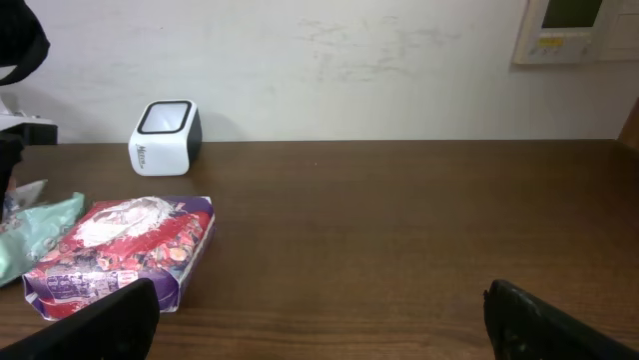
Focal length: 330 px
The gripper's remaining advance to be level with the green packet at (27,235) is 20.8 cm.
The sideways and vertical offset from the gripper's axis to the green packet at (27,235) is 30.6 cm left and 12.3 cm down.
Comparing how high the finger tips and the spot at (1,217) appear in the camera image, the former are lower.
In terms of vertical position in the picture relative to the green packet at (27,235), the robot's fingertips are further down.
